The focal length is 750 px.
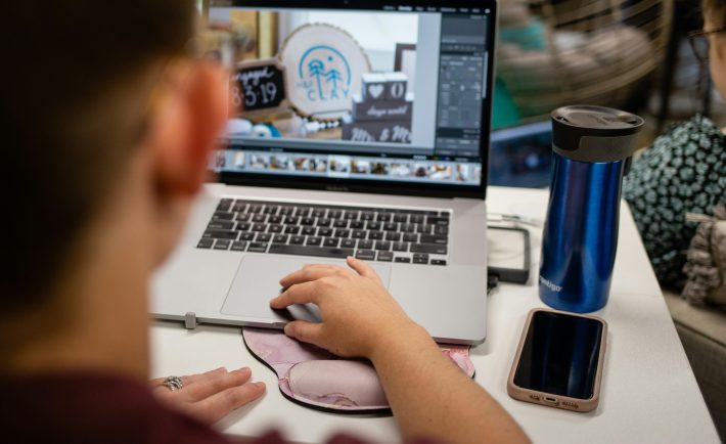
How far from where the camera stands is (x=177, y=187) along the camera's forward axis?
0.43 metres

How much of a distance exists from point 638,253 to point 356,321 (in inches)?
21.0

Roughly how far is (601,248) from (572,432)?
0.92 ft

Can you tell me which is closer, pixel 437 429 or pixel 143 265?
pixel 143 265

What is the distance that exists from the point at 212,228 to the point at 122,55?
0.77m

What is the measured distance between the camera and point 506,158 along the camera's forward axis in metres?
2.84

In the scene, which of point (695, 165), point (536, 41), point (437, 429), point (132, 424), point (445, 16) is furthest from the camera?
point (536, 41)

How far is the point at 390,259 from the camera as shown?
104 centimetres

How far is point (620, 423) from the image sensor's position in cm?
78

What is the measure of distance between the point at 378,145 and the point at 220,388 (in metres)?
0.49

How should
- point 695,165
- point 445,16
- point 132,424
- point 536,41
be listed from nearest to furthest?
point 132,424, point 445,16, point 695,165, point 536,41

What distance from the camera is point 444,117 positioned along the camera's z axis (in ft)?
3.70

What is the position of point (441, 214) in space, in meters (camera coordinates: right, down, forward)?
(0.12, -0.01, 1.13)

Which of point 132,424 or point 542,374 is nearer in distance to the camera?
point 132,424

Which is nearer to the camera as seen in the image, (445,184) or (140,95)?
(140,95)

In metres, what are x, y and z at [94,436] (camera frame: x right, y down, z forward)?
(-0.13, 0.10, 0.35)

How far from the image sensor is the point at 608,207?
3.10 ft

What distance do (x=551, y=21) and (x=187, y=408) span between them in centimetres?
218

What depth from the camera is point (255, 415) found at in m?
0.79

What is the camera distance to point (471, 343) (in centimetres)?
90

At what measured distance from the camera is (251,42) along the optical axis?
1162 mm

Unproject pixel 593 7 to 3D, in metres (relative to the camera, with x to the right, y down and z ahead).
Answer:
(0.80, -0.74, 2.61)

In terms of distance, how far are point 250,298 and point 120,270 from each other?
1.89 ft
